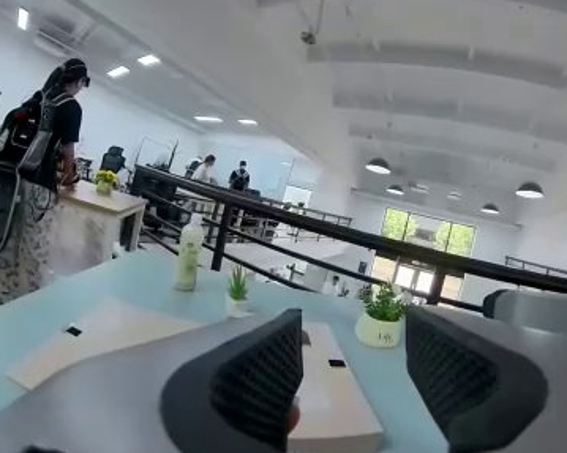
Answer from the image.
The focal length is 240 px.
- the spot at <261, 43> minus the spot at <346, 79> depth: -3.6 ft
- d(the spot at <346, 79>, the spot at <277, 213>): 13.4 ft
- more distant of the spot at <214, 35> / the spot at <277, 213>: The spot at <214, 35>
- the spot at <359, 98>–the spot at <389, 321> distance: 17.4 ft
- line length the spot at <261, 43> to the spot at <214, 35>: 2.8 ft
